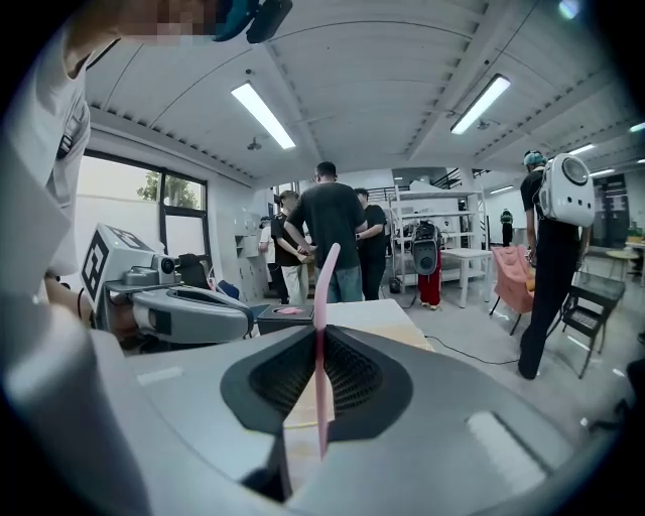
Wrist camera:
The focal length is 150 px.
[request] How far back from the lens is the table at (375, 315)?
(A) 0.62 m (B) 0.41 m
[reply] A
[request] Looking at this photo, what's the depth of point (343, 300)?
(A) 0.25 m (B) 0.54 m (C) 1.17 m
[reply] C
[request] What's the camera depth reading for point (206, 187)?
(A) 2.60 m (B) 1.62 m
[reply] A
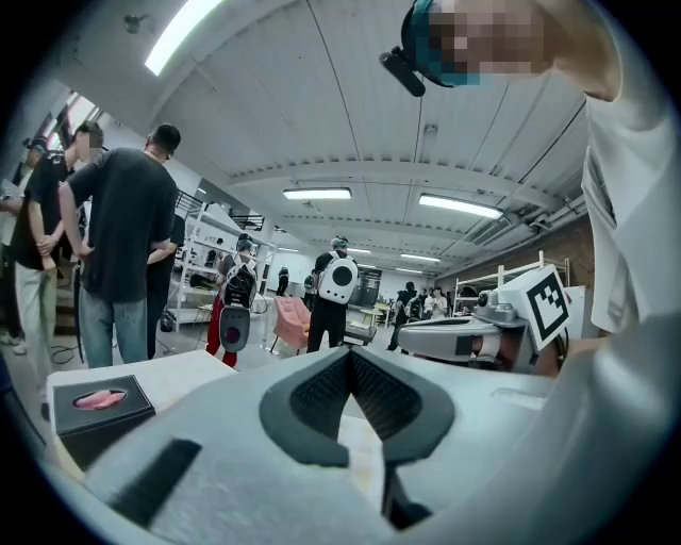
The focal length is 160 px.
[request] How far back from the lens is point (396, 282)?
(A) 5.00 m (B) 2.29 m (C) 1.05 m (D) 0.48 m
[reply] A
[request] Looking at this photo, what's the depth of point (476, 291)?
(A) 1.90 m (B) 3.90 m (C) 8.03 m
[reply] B
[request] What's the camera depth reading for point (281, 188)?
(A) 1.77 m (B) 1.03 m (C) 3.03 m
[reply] C
